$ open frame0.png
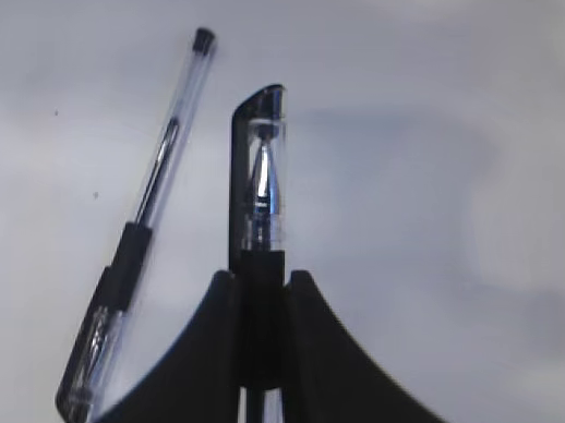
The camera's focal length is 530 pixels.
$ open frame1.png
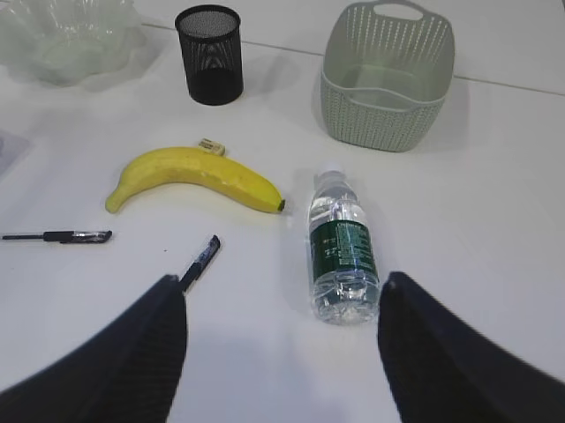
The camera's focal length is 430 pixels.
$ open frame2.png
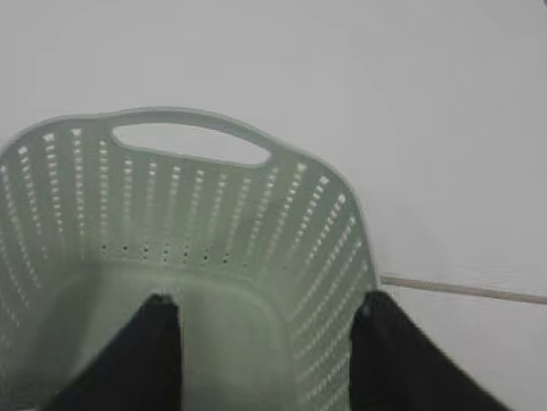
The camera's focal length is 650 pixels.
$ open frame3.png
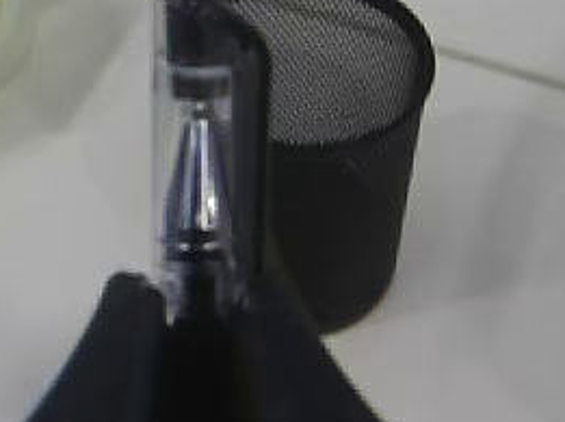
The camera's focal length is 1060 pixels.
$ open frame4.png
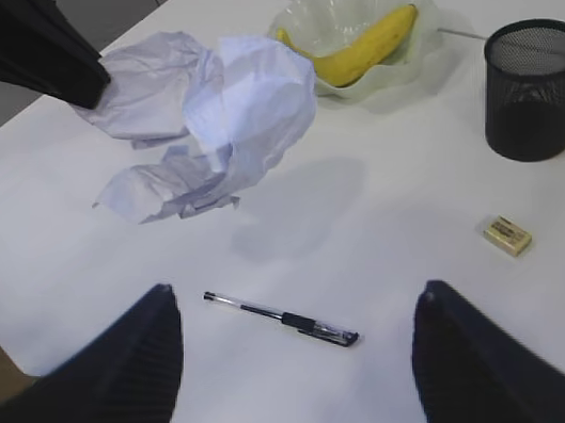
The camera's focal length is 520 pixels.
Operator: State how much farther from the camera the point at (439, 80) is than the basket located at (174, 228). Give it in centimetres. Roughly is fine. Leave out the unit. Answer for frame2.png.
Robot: 17
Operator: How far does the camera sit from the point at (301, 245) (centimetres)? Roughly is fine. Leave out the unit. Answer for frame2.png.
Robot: 30
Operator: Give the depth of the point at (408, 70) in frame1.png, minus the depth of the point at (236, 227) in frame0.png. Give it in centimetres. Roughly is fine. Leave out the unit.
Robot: 54
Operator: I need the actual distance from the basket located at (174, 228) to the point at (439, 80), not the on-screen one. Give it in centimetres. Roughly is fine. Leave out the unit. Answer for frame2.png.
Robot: 27
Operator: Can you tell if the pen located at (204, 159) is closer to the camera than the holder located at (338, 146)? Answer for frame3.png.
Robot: Yep
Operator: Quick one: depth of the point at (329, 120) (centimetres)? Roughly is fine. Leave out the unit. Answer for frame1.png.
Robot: 55
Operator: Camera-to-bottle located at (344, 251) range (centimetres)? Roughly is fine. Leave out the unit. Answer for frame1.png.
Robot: 39
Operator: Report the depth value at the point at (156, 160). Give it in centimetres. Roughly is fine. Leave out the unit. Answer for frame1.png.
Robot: 49
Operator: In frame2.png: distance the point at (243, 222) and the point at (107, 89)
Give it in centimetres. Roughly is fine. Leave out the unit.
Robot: 16
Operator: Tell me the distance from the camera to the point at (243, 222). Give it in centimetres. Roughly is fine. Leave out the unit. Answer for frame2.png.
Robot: 31
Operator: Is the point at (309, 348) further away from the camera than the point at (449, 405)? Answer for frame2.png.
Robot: Yep
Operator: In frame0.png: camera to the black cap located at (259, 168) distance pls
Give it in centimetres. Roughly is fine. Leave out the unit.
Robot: 11
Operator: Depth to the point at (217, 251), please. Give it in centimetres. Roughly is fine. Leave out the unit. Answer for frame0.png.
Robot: 20
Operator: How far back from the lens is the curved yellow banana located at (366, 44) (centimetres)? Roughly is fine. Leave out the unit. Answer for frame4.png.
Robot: 63
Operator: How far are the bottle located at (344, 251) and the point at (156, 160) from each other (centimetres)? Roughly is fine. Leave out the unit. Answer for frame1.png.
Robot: 24
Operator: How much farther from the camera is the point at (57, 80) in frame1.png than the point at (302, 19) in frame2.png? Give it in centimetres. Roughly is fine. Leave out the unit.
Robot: 13
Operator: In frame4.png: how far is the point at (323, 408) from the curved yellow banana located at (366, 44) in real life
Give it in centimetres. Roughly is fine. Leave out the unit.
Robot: 42
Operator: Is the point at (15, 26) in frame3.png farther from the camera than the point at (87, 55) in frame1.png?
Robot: Nope
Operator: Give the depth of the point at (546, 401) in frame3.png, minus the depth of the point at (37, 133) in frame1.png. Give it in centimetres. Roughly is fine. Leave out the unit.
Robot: -19
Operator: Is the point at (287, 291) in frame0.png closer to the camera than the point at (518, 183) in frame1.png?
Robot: Yep
